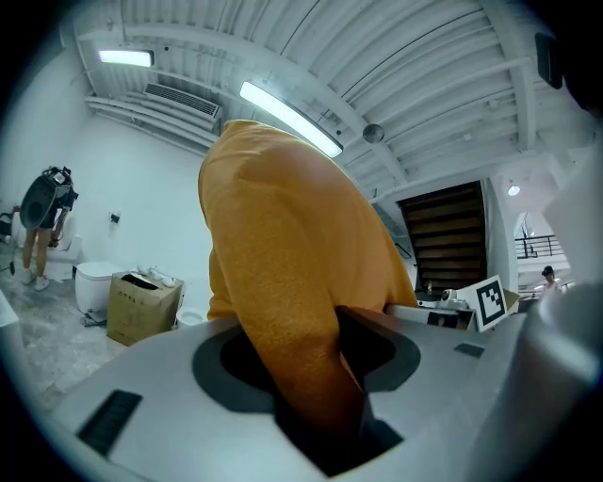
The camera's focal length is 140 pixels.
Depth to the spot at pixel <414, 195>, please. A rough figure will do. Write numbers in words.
One hundred sixty-seven centimetres
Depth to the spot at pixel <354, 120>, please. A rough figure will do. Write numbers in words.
One hundred thirteen centimetres
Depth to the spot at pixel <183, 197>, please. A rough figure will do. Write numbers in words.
One hundred sixty centimetres
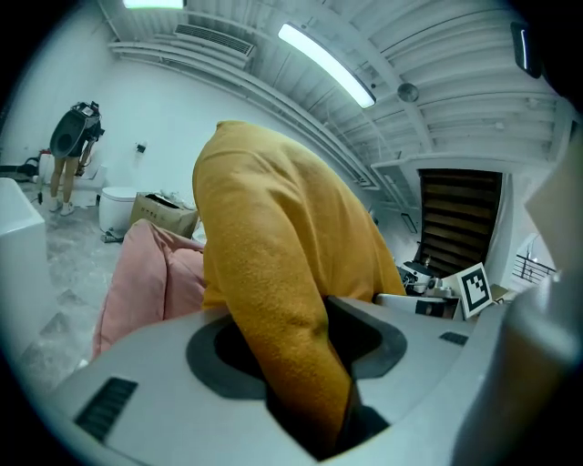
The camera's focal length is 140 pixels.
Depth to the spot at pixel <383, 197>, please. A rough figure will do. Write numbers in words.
Three hundred nineteen centimetres
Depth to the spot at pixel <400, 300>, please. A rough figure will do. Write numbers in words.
Thirteen centimetres
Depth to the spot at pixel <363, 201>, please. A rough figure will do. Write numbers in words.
Three hundred centimetres
